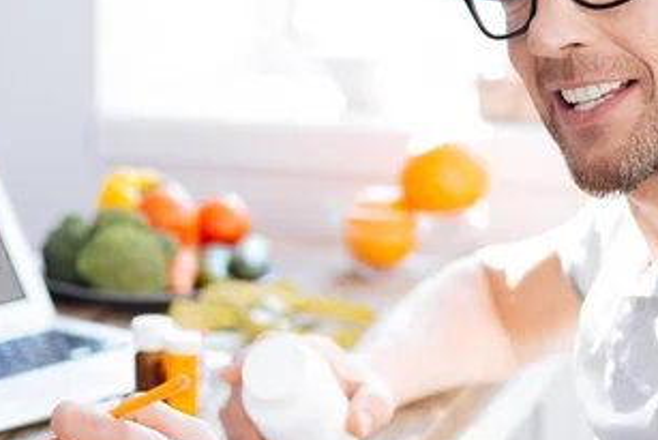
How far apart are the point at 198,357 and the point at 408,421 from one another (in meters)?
0.23

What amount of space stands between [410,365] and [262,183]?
2.88 feet

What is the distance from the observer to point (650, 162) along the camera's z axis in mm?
1195

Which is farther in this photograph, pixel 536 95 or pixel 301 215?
pixel 301 215

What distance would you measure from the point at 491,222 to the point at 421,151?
0.24 metres

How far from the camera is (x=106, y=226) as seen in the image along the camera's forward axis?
1.82m

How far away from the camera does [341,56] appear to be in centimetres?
231

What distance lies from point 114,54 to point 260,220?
369mm

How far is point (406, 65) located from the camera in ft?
8.31

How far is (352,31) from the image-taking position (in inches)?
106

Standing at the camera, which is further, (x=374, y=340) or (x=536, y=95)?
(x=374, y=340)

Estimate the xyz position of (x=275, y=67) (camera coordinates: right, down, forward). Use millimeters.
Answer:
(-101, -286, 2792)

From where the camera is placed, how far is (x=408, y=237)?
6.41 feet

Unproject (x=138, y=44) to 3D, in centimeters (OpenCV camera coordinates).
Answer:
(-32, -29, 247)

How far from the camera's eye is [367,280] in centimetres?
195

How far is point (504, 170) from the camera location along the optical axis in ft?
7.09

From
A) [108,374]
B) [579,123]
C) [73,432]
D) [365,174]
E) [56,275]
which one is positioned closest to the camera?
[73,432]

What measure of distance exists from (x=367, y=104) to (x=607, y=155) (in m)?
1.13

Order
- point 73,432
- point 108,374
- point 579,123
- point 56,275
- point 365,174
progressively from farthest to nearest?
point 365,174
point 56,275
point 108,374
point 579,123
point 73,432

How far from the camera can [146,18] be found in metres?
2.49

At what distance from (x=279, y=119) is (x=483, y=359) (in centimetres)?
83

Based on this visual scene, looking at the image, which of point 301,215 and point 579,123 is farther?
point 301,215

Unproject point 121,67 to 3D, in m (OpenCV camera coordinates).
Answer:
(-0.34, -0.25, 2.42)
